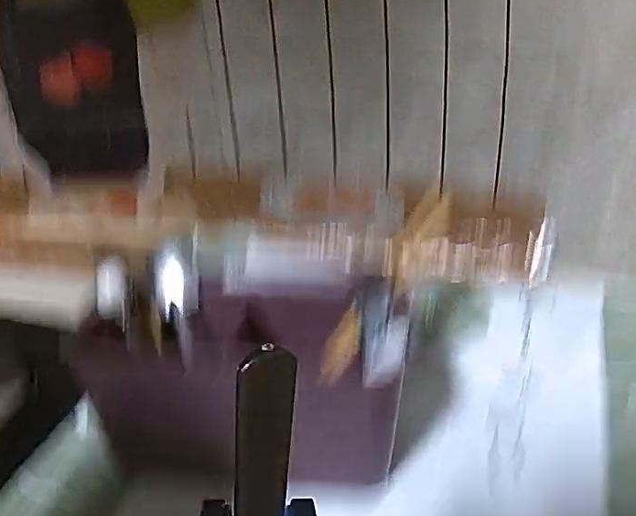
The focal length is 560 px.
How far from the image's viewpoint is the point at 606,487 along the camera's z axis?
29.8 centimetres

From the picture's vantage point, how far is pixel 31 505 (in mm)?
299

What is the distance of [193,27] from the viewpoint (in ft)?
1.30

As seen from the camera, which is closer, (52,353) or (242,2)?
(242,2)

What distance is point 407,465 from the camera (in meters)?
0.33

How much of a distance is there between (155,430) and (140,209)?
0.26 metres

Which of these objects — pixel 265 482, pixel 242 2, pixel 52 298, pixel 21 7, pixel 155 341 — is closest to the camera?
pixel 265 482

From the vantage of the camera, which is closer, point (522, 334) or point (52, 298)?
point (522, 334)

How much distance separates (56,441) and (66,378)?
0.233ft

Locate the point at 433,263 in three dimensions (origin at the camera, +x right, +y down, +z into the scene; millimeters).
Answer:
(89, 3, 430)

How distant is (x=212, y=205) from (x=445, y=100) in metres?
0.21

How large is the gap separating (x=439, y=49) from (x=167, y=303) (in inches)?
9.55

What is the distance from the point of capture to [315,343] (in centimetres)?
34.0

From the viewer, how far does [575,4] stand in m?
0.31

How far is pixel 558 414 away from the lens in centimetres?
35.4

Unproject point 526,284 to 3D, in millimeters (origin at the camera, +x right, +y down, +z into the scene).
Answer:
(151, 14, 389)

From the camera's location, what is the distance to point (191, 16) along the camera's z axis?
1.287 ft
